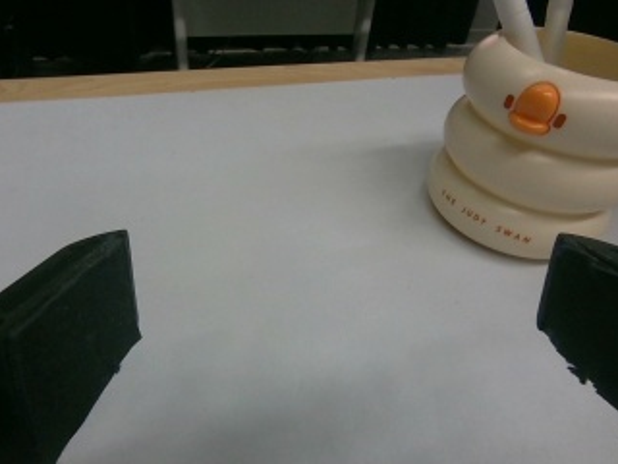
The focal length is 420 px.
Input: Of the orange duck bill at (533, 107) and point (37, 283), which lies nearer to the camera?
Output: Point (37, 283)
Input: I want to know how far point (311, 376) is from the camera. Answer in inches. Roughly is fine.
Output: 7 in
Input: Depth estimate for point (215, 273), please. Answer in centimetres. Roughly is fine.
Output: 21 cm
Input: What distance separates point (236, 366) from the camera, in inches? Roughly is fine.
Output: 7 in
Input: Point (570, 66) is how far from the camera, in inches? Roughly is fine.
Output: 9 in
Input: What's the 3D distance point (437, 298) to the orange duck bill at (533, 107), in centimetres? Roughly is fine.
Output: 10 cm
